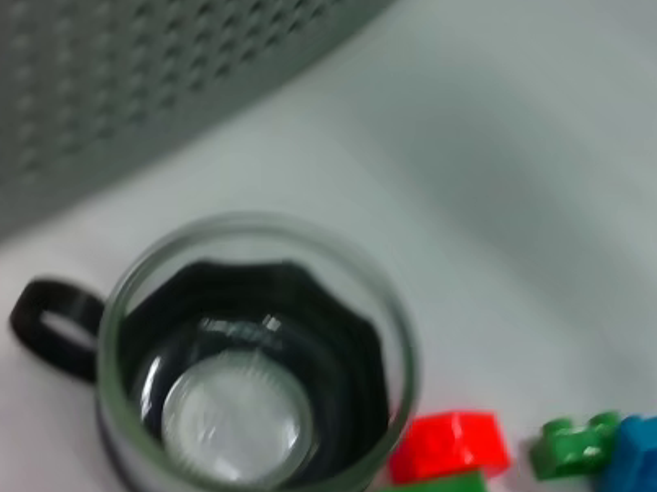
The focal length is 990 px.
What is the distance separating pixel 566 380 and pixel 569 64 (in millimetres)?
130

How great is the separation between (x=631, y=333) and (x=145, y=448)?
167 mm

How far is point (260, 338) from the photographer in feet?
0.897

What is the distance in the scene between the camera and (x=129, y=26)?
9.19 inches

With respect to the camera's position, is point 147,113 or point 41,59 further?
point 147,113

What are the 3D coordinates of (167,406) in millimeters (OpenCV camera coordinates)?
(-43, 43, 267)

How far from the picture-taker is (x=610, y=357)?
0.307m

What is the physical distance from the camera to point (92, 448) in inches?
10.16

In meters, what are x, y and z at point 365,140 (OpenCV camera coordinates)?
(0.012, -0.035, 0.329)

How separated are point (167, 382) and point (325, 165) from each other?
92 mm

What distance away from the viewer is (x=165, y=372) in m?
0.265

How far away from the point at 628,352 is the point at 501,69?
115 mm

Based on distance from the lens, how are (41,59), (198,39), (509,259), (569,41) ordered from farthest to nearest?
(569,41), (509,259), (198,39), (41,59)

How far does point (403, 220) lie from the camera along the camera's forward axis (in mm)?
316

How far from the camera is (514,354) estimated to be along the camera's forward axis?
11.81 inches

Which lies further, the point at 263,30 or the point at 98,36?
the point at 263,30

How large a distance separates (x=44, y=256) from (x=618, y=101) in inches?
8.32

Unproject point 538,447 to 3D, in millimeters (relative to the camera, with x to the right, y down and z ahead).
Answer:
(59, 57, 280)

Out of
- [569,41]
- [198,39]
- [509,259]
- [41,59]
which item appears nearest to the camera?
[41,59]

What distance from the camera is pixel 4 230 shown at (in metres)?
0.265

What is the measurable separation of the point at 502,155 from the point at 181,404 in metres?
0.142

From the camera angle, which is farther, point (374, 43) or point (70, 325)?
point (374, 43)

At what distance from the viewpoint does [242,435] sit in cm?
26.9
